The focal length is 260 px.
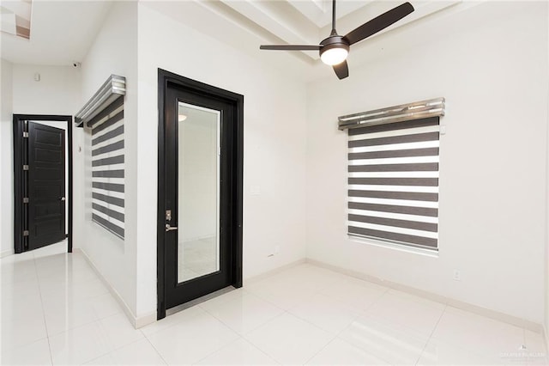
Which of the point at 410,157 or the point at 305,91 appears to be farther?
the point at 305,91

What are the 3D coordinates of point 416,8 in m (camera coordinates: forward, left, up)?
(2.56, -1.39, 1.71)

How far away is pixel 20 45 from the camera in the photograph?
4.01m

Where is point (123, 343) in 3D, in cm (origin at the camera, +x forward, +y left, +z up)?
(228, 132, -140)

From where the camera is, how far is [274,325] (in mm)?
2602

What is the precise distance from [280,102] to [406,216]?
2433mm

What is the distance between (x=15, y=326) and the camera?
250 centimetres

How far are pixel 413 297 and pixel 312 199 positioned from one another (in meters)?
1.97

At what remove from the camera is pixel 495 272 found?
8.98 ft

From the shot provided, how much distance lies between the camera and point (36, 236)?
5.12 meters

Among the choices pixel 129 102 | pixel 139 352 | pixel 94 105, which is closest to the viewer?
pixel 139 352

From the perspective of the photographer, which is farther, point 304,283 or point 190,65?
point 304,283

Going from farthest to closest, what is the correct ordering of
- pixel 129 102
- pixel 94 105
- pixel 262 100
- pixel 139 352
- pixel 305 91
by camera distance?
pixel 305 91
pixel 262 100
pixel 94 105
pixel 129 102
pixel 139 352

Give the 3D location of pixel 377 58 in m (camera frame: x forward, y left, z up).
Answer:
(3.58, -1.41, 1.70)

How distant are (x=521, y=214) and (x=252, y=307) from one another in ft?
9.70

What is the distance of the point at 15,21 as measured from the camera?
3.56 metres

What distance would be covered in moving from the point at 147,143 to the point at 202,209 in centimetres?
103

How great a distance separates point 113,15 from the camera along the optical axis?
3.01 m

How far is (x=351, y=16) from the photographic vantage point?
2.87m

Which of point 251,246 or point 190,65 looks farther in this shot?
point 251,246

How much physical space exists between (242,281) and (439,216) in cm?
260

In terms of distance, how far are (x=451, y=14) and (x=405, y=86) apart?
869 millimetres

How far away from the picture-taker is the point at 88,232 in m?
4.36
